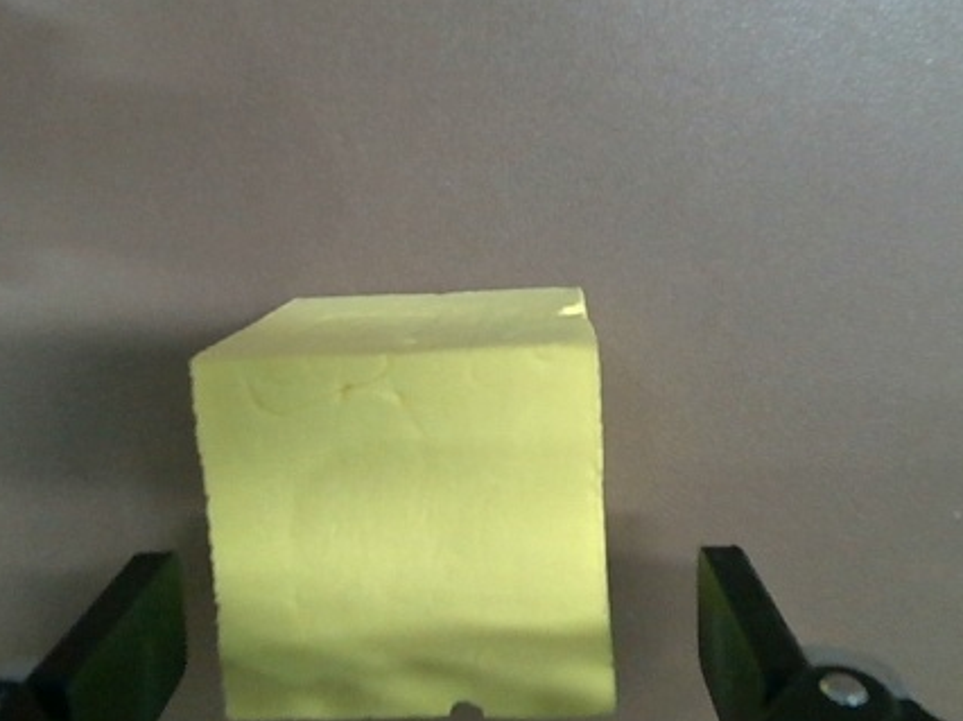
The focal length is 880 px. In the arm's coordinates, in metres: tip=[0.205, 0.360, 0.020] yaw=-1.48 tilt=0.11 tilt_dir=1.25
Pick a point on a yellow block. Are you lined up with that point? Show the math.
Yellow block: at (410, 498)
Where the gripper would land: (443, 561)
Error right in the picture ≈ 0.002 m
Error up in the picture ≈ 0.026 m
Picture right, in the arm's axes = (cos(yaw), sin(yaw)) = (cos(-1.48), sin(-1.48)) = (0.091, -0.996)
Picture up, in the arm's axes = (-sin(yaw), cos(yaw)) = (0.996, 0.091)
Move = error right × picture right + error up × picture up = 0.002 × (0.091, -0.996) + 0.026 × (0.996, 0.091) = (0.026, 0.000) m
Goal = tip + move = (0.205, 0.360) + (0.026, 0.000) = (0.231, 0.360) m
Length of the move = √(0.026² + 0.000²) = 0.026 m
Lined up (within 0.02 m)? 0.026 ≥ 0.02, so no
